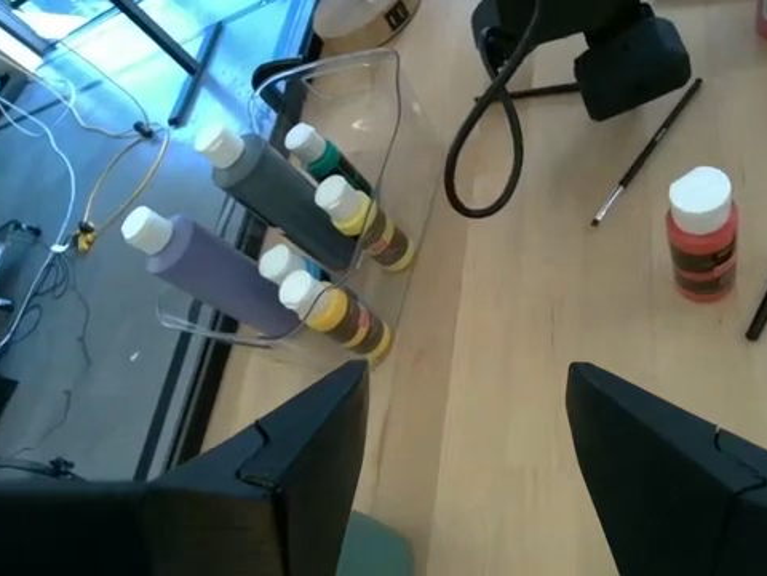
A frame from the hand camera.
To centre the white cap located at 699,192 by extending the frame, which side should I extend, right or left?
right
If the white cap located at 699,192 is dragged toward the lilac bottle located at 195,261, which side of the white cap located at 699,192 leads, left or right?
left
